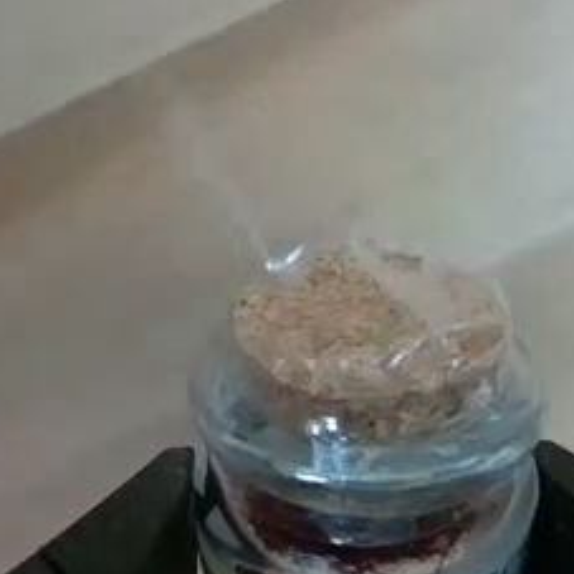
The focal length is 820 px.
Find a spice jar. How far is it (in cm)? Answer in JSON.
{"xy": [360, 388], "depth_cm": 7.6}
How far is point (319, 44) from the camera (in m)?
0.093
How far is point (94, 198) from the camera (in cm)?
9.8
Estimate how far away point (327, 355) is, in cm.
7.9
